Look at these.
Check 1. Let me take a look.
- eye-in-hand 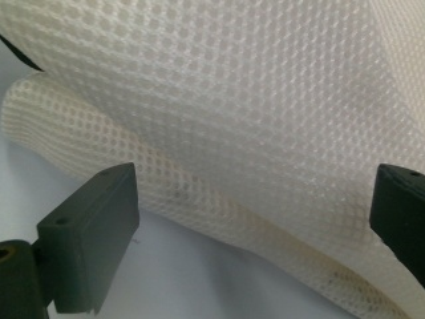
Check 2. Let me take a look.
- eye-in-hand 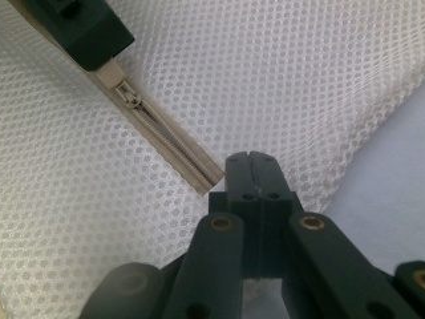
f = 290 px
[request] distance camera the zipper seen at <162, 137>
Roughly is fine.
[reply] about 0.11 meters
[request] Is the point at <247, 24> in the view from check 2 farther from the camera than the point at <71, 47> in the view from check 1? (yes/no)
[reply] yes
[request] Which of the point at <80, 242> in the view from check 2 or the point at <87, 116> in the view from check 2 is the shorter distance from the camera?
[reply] the point at <80, 242> in the view from check 2
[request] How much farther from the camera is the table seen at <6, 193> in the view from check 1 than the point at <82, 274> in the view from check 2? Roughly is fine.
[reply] 0.08 meters
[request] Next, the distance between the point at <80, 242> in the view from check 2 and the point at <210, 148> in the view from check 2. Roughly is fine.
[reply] about 0.05 meters
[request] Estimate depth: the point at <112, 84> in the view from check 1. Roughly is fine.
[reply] about 0.09 meters
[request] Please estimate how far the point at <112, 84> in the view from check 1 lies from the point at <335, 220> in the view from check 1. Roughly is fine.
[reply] about 0.09 meters
